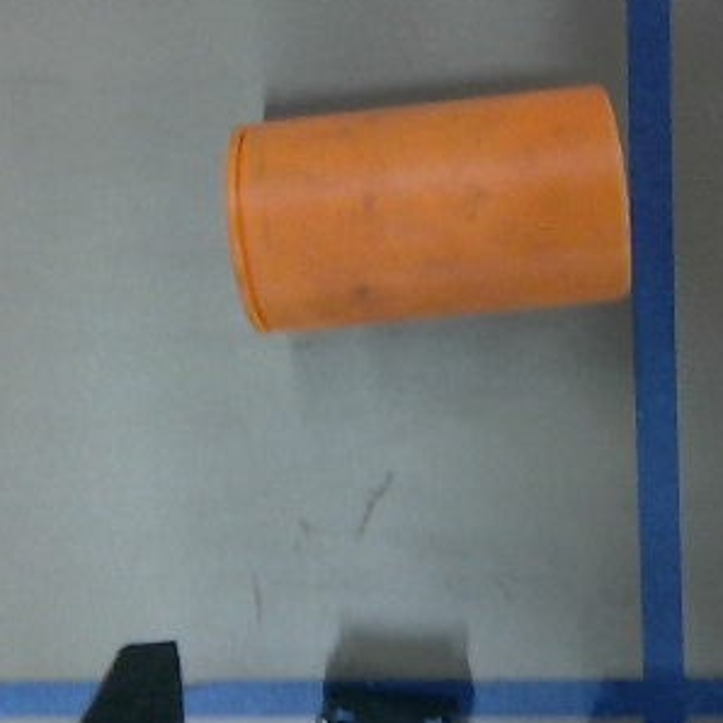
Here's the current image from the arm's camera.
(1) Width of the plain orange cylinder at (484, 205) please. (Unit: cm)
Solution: 4.4
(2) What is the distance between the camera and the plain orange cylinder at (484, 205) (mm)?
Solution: 222
